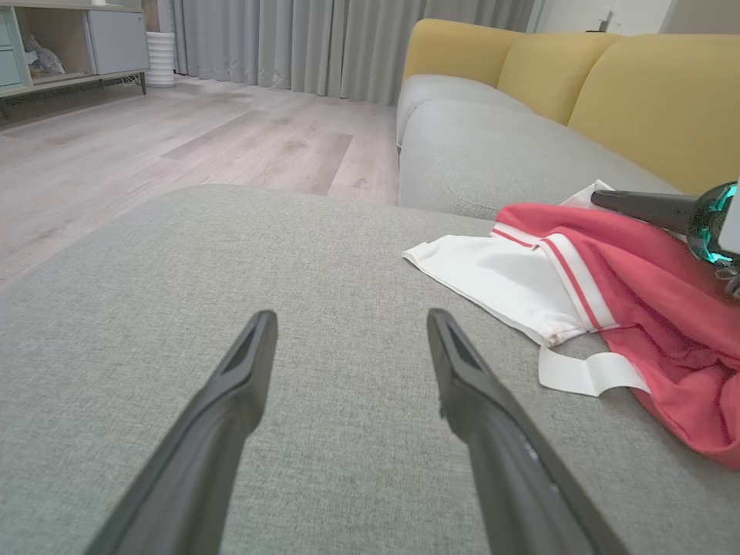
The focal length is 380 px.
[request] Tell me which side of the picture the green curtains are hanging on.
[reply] The curtains are gray, not green, and they hang across the top middle of the picture.
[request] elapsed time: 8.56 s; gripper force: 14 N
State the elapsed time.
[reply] 8.56 s
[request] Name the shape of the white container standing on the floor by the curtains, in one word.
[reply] Cylindrical
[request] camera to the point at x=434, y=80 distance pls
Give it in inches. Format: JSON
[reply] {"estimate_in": 83.7}
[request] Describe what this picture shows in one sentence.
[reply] A two-fingered gripper is over a gray upholstered surface with a red and white cloth item on the right, and a yellow and gray sofa, curtains and a cabinet are in the background.
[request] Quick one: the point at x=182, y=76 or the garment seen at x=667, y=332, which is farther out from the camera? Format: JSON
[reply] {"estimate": "point at x=182, y=76"}
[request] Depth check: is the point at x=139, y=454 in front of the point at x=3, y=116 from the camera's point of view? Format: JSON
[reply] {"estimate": true}
